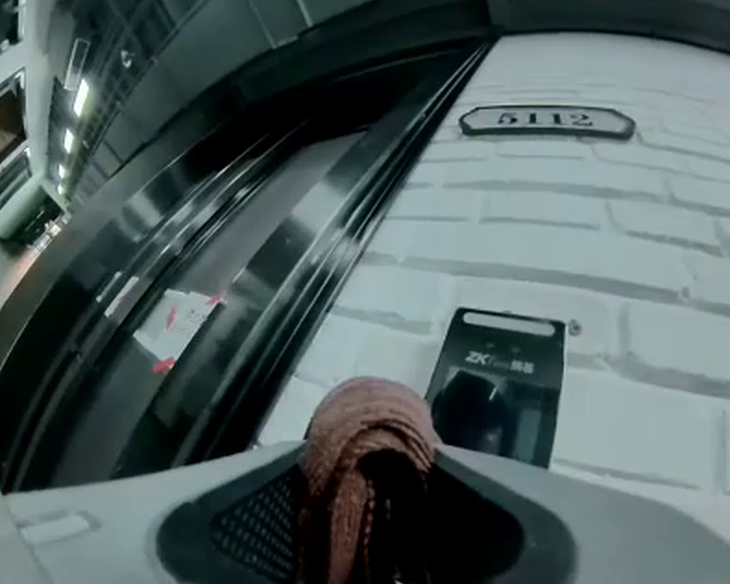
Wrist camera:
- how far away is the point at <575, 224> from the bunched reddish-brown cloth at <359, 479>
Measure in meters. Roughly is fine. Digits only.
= 0.27
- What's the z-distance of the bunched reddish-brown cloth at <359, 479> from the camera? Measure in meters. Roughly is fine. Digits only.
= 0.08
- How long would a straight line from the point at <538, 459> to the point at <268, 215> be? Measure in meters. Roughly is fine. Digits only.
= 0.95
